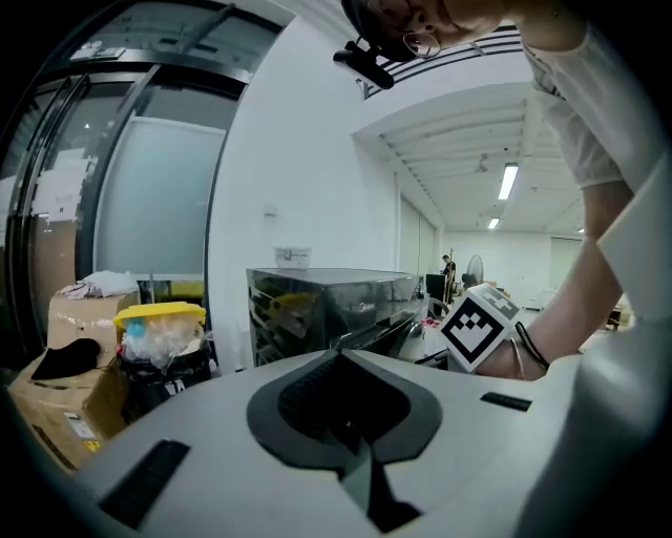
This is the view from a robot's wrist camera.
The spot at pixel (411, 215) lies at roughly one hundred twenty-four inches from the camera.
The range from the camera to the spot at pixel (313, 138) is forty-four inches.
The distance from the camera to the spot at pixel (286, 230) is forty-four inches.
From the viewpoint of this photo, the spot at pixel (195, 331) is twenty-two inches away.
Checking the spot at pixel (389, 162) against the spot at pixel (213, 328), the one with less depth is the spot at pixel (213, 328).
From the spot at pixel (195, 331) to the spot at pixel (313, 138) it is sixty-three inches.
